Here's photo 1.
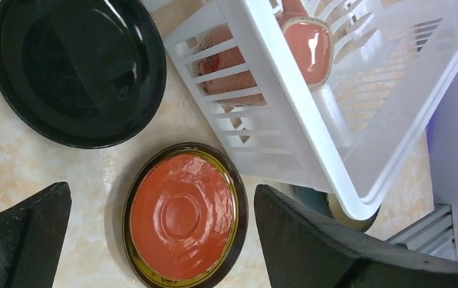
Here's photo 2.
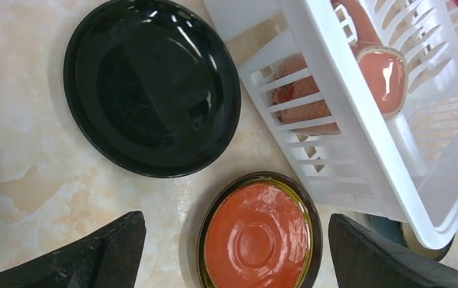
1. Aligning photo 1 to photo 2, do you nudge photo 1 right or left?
right
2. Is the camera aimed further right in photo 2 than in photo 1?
no
